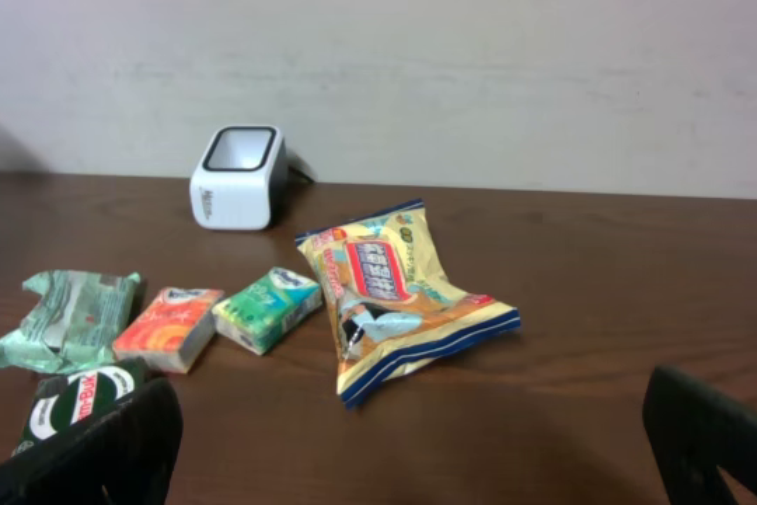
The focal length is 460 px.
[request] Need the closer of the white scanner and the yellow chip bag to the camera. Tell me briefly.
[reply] Pretty sure it's the yellow chip bag.
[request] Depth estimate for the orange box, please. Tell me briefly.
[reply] Roughly 32.1 cm from the viewpoint.
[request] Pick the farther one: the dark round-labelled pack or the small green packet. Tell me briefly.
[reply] The small green packet is further away.
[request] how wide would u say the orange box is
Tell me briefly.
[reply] I'd estimate 5.7 cm.
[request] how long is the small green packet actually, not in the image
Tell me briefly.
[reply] That's around 7.4 cm.
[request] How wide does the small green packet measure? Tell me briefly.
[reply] I'd put it at 4.5 cm.
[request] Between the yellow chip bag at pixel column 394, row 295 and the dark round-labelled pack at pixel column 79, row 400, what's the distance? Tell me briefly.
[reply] roughly 21.3 cm
